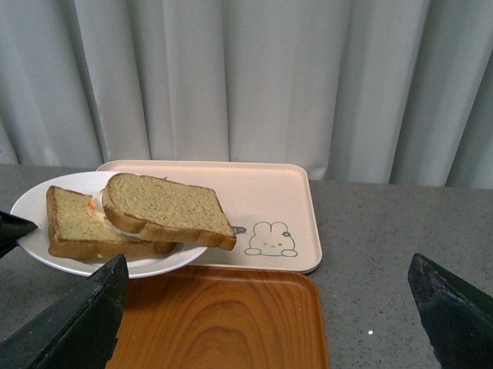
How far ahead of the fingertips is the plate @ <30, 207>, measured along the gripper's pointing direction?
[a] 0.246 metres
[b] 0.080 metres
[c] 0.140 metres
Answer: [a] 0.246 metres
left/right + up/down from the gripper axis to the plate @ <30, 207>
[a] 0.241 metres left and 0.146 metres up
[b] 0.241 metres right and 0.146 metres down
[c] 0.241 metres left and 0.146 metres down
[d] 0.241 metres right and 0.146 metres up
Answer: [c] 0.241 metres left and 0.146 metres down
